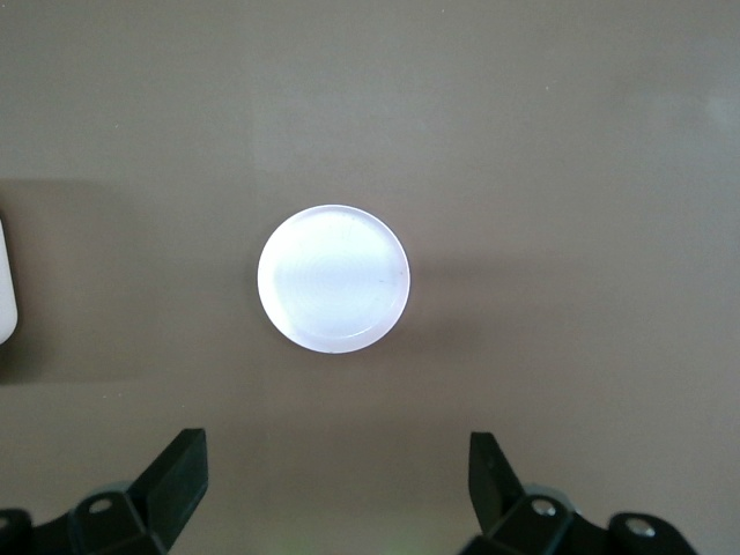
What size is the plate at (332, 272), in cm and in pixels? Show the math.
Physical size ≈ 18.5 cm
Opposite edges: (258, 279), (409, 279)
Size in the image = 409 - 258 = 151 px
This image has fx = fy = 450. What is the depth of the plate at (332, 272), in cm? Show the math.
Distance = focal length × physical size / size in the image = 450 × 18.5 / 151 = 55.1 cm
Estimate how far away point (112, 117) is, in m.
0.518
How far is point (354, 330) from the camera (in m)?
0.574
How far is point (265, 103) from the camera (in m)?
0.520
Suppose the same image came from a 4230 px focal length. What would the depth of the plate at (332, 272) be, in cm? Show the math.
Distance = focal length × physical size / size in the image = 4230 × 18.5 / 151 = 518.2 cm
